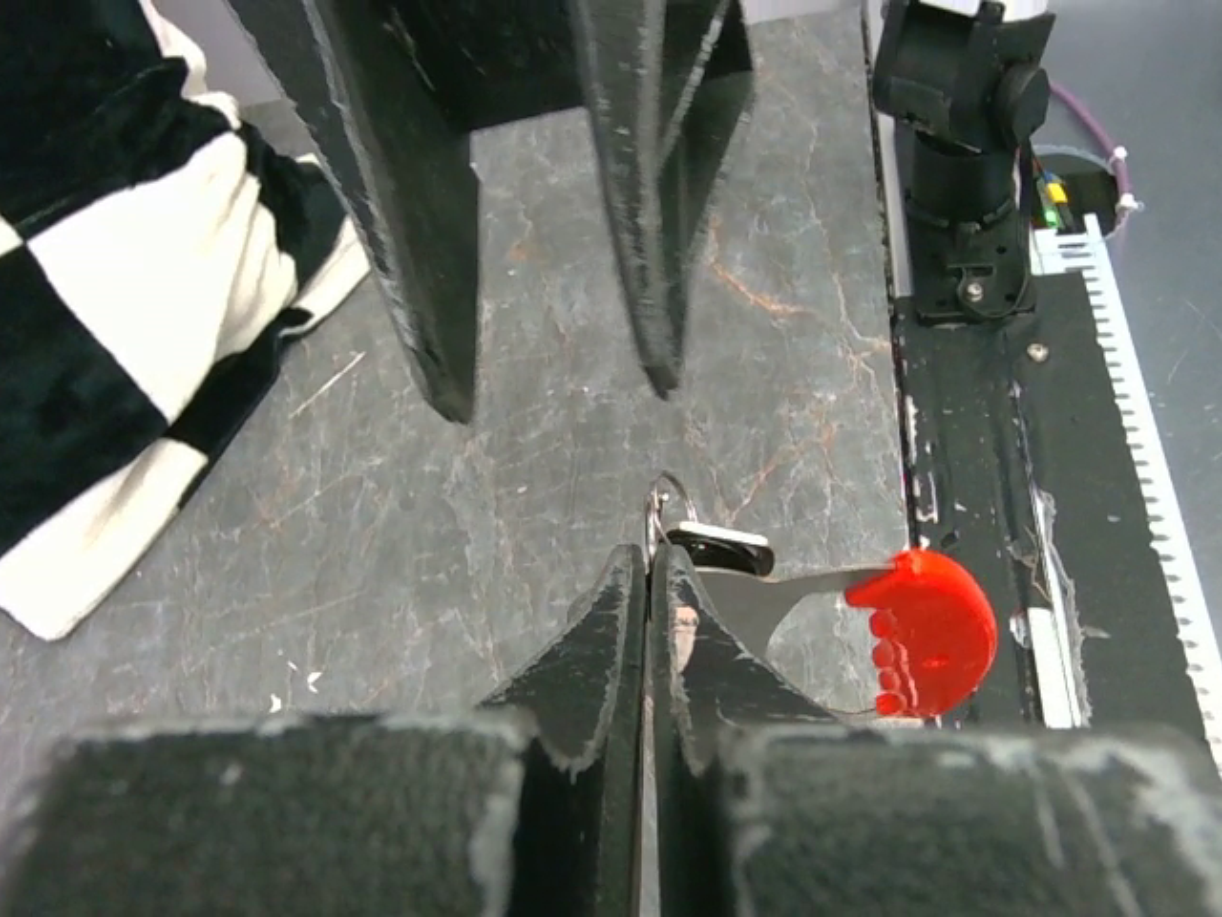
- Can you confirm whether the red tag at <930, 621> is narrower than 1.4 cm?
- Nope.
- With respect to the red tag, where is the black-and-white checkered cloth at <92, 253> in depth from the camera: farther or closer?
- Farther.
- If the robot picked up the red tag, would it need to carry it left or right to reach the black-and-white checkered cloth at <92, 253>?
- Left.
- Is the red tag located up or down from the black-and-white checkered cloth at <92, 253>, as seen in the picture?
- Down.
